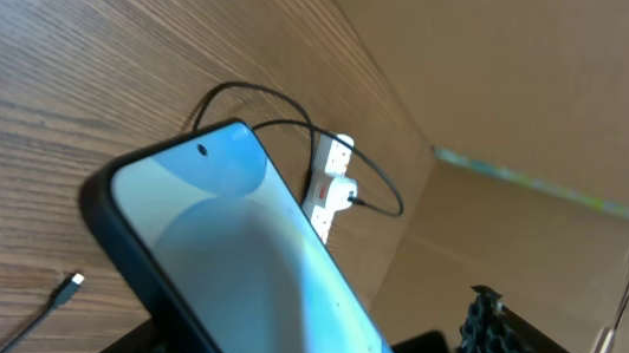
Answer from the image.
Q: depth from camera for pixel [72, 123]
Answer in centimetres. Leave out the unit.
A: 29.8
Q: Which lies at a shorter distance from the camera: pixel [447, 167] or pixel [600, 260]?
A: pixel [600, 260]
Q: Pick the nearer of pixel [0, 98] and pixel [176, 93].
A: pixel [0, 98]
Q: Find the distance between pixel [163, 198] and the camera. Answer in centimetres. Leave out the unit.
A: 7.6
Q: What's the depth of pixel [524, 244] in this frame (centimetres)? Leave out the unit.
A: 82.1
